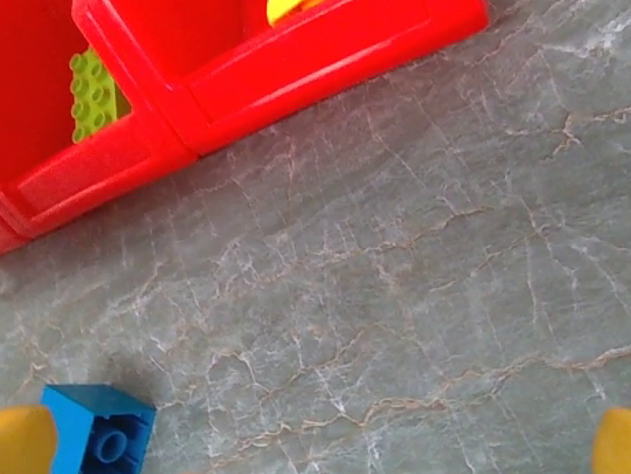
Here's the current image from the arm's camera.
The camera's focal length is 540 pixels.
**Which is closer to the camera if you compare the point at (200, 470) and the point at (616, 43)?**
point at (616, 43)

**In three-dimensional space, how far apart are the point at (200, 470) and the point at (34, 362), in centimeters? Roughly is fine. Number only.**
14

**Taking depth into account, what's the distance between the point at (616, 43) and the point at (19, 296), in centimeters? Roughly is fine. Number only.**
33

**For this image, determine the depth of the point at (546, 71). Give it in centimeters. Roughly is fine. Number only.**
17

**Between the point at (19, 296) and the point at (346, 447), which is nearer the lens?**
point at (346, 447)

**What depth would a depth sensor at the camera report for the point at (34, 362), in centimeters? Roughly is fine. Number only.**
30

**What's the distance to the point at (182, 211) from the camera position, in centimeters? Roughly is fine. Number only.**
26

